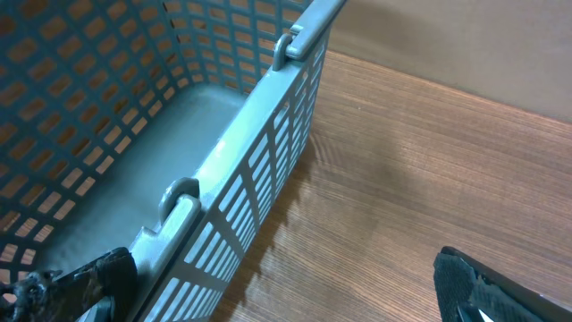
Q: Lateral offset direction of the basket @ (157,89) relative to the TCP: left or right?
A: Left.
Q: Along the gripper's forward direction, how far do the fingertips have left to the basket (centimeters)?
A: 37.6 cm.
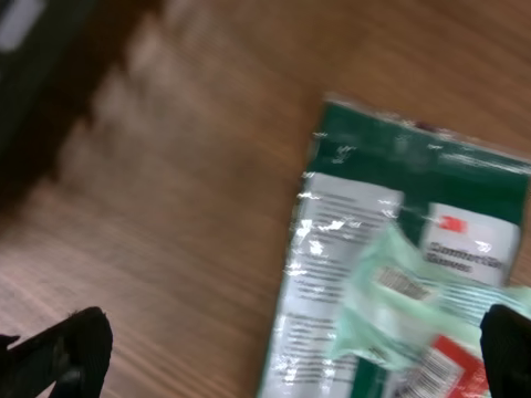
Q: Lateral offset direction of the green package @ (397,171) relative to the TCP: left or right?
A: Right.
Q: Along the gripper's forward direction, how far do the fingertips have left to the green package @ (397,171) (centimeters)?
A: 13.1 cm.
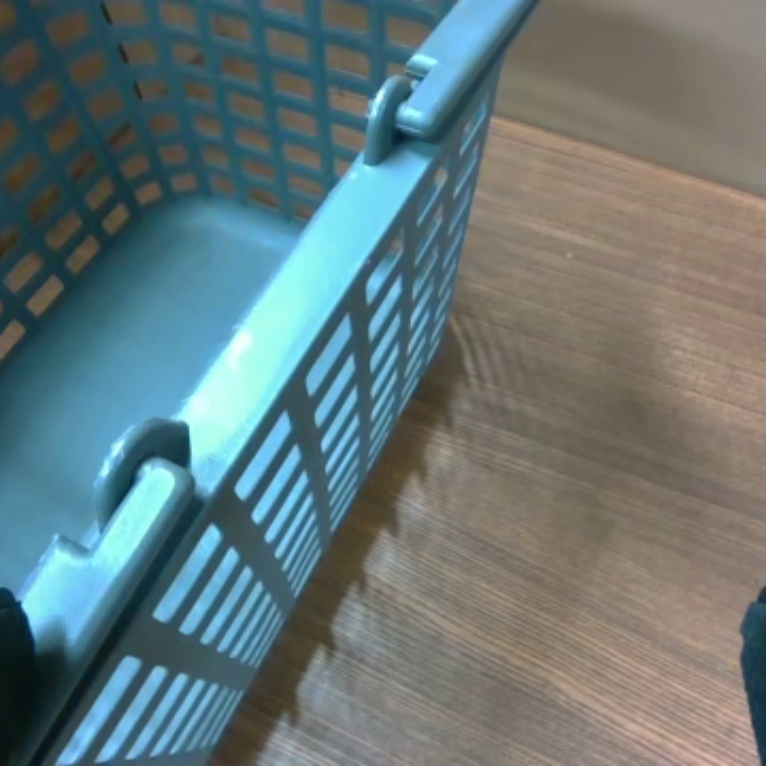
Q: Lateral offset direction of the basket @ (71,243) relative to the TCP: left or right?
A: Left.
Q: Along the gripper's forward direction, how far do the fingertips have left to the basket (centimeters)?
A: 36.0 cm.
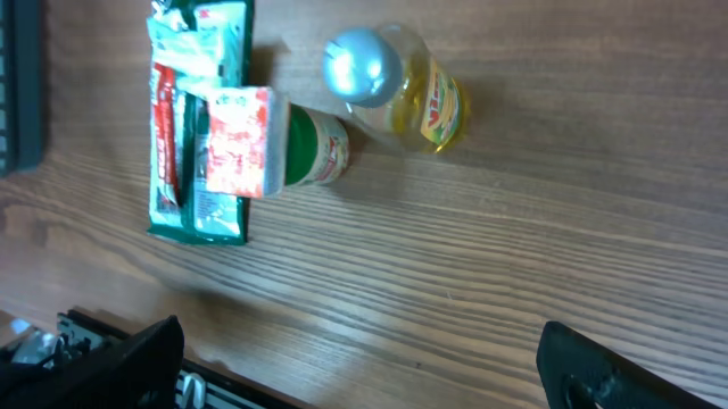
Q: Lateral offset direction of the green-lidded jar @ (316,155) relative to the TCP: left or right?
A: Left.
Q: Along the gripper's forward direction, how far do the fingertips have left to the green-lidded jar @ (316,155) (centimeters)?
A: 19.9 cm.
